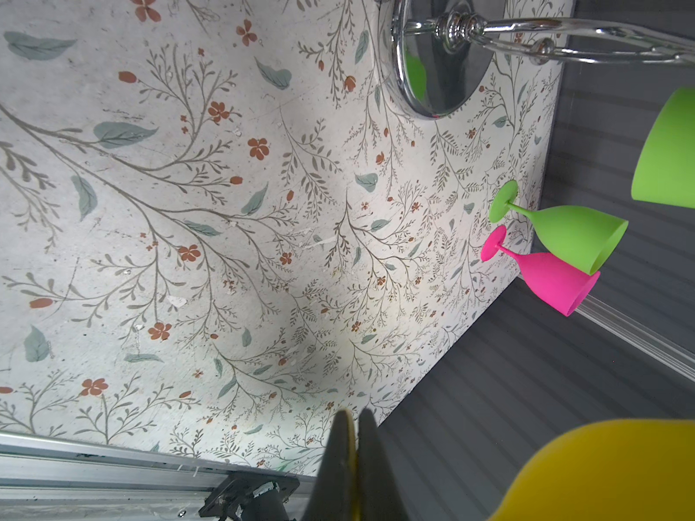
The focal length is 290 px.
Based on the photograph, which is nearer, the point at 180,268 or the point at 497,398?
the point at 180,268

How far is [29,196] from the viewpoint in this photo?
170mm

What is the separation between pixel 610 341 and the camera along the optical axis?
687 mm

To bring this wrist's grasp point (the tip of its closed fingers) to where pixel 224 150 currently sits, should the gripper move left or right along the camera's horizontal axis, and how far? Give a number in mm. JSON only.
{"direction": "left", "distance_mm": 91}

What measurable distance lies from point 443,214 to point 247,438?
1.329 feet

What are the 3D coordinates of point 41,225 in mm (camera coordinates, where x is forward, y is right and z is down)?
(179, -183, -20)

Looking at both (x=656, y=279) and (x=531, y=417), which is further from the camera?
(x=531, y=417)

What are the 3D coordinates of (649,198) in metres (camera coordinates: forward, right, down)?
(0.236, 0.249, -0.048)

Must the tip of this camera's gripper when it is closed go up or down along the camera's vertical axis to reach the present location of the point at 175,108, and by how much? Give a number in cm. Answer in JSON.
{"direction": "up", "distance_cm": 14.2}

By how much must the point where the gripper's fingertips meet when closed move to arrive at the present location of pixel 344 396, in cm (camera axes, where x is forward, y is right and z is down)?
(42.3, -0.5, 17.3)

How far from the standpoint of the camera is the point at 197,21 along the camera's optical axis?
0.175 m

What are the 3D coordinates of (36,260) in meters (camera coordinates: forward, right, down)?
(0.185, -0.193, 0.000)

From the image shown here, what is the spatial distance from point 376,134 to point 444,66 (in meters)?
0.081

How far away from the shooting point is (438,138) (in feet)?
1.122

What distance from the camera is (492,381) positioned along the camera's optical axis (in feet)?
2.389

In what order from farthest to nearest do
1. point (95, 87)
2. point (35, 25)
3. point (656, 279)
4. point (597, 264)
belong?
point (656, 279) → point (597, 264) → point (95, 87) → point (35, 25)

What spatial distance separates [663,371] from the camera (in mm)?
624

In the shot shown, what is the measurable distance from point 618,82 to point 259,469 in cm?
77.1

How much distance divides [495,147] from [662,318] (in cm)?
55.3

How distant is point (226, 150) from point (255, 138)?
0.024 m

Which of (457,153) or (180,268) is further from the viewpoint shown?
(457,153)

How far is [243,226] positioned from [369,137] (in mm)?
144

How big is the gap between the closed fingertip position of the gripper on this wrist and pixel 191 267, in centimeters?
20.5

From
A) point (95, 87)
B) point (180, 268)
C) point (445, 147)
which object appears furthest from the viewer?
point (445, 147)

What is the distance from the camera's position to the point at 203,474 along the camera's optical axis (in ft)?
1.272

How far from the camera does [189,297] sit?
0.257 metres

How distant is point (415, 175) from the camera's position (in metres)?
0.351
